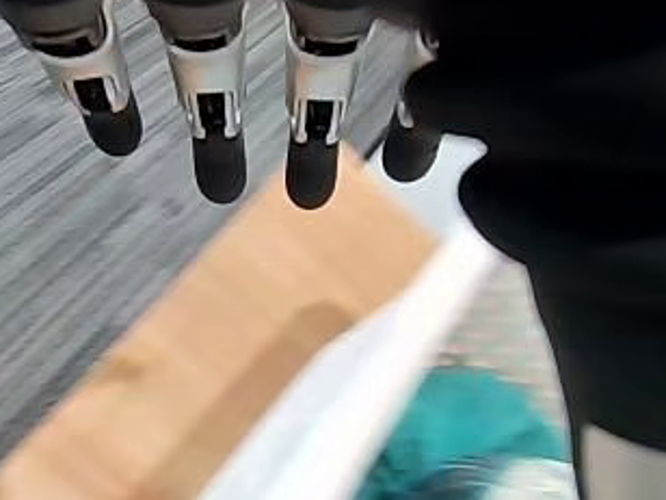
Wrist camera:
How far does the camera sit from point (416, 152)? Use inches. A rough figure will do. 6 inches
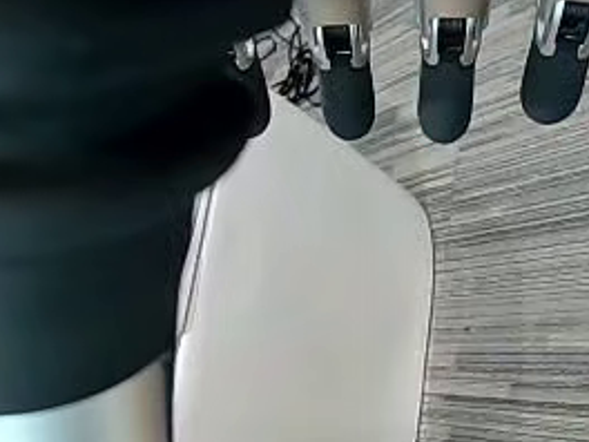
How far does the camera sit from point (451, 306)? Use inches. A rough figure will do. 34 inches
